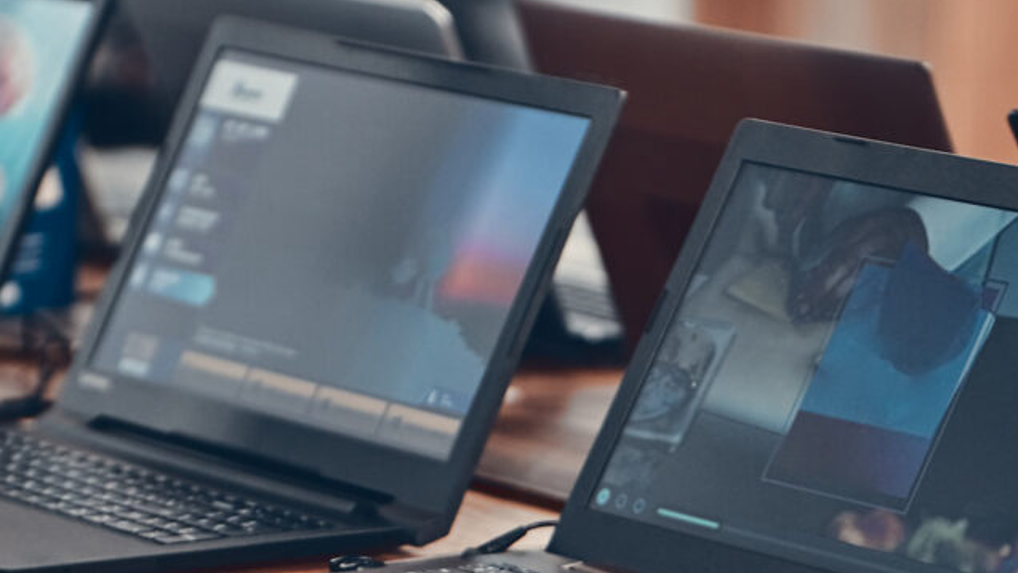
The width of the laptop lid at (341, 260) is 0.31 metres.
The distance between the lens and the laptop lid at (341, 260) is 1.87 metres.
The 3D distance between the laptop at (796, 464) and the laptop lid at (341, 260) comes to 0.32 metres.
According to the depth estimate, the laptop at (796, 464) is 1.66 metres from the camera.
